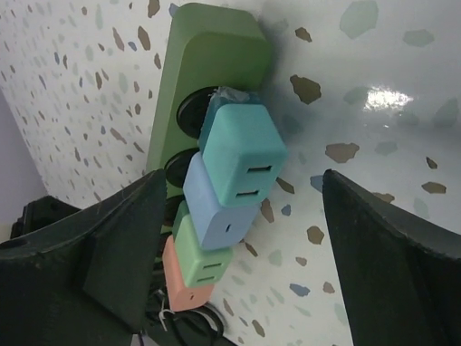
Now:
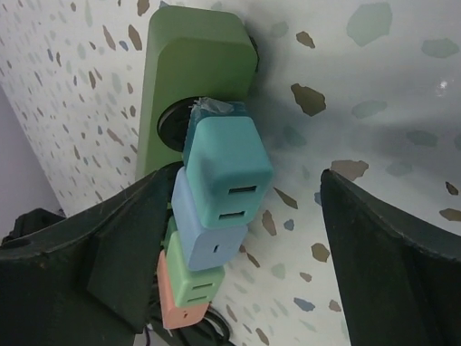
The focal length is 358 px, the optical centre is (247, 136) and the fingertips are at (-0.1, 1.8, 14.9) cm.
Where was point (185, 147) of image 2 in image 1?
[201, 133]
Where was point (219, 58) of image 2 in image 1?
[237, 50]
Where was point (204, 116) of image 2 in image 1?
[223, 103]
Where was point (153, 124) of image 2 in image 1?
[173, 111]
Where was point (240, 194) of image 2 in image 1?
[256, 173]
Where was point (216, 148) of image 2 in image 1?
[236, 130]
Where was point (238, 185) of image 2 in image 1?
[256, 164]
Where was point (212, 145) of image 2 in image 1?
[232, 128]
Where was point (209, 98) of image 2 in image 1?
[228, 87]
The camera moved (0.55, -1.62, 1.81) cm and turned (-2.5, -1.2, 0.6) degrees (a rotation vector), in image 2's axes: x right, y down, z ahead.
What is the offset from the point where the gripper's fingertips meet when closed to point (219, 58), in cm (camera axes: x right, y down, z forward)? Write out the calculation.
In image 1: (237, 50)
Lens distortion: small
With the camera's turn undone = (237, 50) rotated by (2.5, 1.2, -0.6) degrees = (243, 33)
Parallax in y = 33 - 58 = -25 px
Pixels from centre = 33 - 136 = -103 px
Depth = (focal length * move down - pixels from centre * move ahead) / parallax = (358 * (-1.62) - (-103) * 1.81) / (-25) = (-579.96 - (-186.43)) / (-25) = -393.53 / (-25) = 15.7 cm
Right of the camera = (x - centre x) * depth / focal length = (219 - 247) * 15.7 / 358 = -1.2 cm
Down from the camera = (y - centre y) * depth / focal length = (58 - 136) * 15.7 / 358 = -3.4 cm
From the fingertips = (right, down, depth) - fingertips = (-1.2, -3.4, 15.7) - (-0.1, 1.8, 14.9) = (-1.1, -5.2, 0.8) cm
Between the fingers? no
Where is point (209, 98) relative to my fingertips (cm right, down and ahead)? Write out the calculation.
In image 1: (228, 87)
Lens distortion: small
With the camera's turn undone = (228, 87) rotated by (2.5, 1.2, -0.6) degrees = (235, 71)
Parallax in y = 71 - 98 = -27 px
Pixels from centre = 71 - 136 = -65 px
Depth = (focal length * move down - pixels from centre * move ahead) / parallax = (358 * (-1.62) - (-65) * 1.81) / (-27) = (-579.96 - (-117.65)) / (-27) = -462.31 / (-27) = 17.1 cm
Right of the camera = (x - centre x) * depth / focal length = (209 - 247) * 17.1 / 358 = -1.8 cm
Down from the camera = (y - centre y) * depth / focal length = (98 - 136) * 17.1 / 358 = -1.8 cm
From the fingertips = (right, down, depth) - fingertips = (-1.8, -1.8, 17.1) - (-0.1, 1.8, 14.9) = (-1.7, -3.6, 2.2) cm
Between the fingers? no
